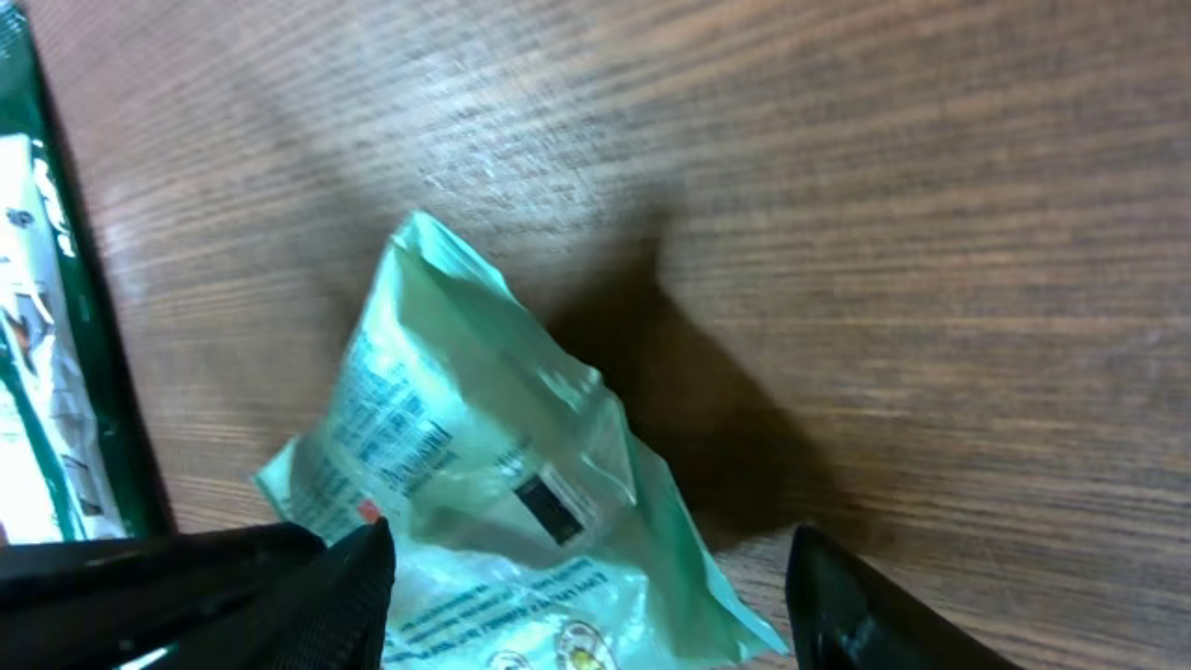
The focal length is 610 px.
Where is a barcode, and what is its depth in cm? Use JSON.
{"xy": [535, 494], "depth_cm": 8.5}
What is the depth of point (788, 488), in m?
0.103
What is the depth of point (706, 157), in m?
0.096
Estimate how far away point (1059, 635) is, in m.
0.088
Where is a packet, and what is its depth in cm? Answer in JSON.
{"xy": [473, 445], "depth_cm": 8.7}
